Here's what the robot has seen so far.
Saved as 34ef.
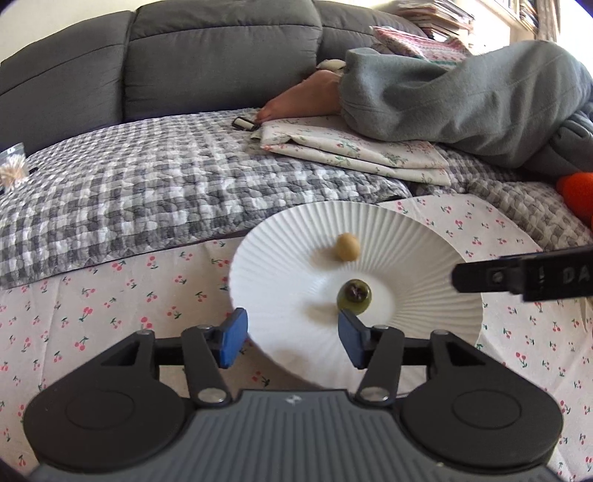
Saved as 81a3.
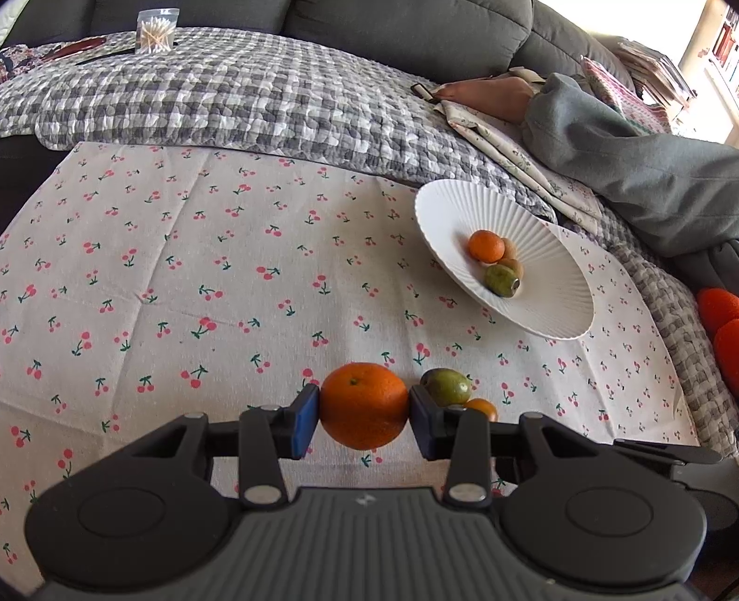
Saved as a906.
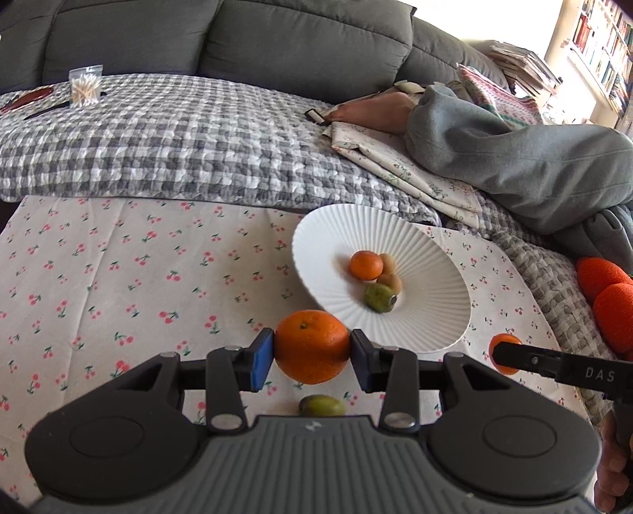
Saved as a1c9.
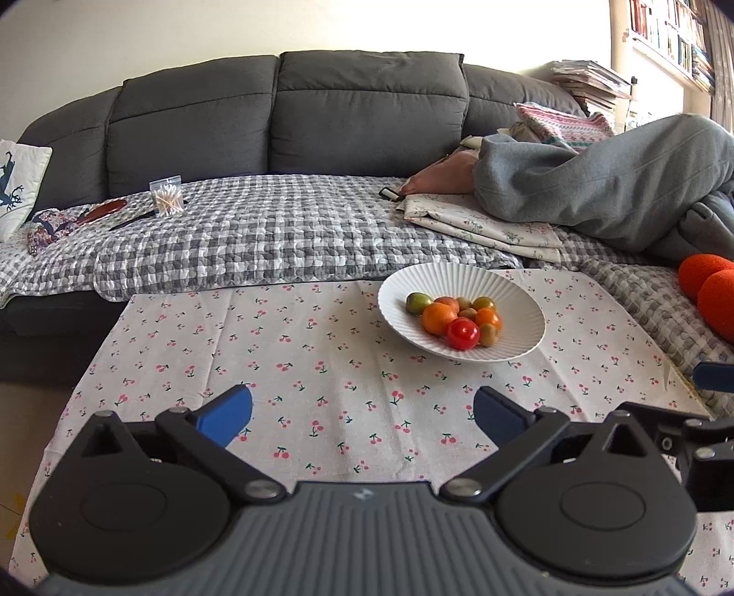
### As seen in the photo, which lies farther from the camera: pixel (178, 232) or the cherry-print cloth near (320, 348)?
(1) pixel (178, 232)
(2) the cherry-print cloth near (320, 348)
(1)

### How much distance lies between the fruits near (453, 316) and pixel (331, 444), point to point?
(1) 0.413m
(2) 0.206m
(2)

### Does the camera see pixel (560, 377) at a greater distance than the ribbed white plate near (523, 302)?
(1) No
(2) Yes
(1)

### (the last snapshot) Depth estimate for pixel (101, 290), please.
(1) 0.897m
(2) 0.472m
(2)

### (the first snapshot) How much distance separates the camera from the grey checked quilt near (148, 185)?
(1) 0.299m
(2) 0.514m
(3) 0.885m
(1)

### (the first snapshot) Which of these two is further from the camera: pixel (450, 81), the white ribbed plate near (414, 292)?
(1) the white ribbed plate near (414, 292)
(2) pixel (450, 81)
(2)

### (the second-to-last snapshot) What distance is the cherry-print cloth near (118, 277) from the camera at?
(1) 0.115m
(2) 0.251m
(2)

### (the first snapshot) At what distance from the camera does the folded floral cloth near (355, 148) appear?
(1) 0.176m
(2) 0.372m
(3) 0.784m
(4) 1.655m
(2)

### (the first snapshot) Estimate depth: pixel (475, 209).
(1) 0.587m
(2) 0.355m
(2)

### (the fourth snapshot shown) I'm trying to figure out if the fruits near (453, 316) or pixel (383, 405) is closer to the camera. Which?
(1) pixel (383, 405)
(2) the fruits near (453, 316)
(1)

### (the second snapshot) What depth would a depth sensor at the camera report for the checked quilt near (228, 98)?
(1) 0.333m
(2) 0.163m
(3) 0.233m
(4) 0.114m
(1)

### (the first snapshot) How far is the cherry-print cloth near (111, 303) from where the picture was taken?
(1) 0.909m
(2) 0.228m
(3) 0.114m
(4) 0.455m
(2)

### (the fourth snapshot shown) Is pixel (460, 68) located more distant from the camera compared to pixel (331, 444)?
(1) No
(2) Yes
(2)

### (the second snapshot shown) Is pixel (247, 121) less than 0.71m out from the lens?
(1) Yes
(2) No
(1)

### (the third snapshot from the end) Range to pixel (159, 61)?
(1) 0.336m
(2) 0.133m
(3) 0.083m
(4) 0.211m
(1)

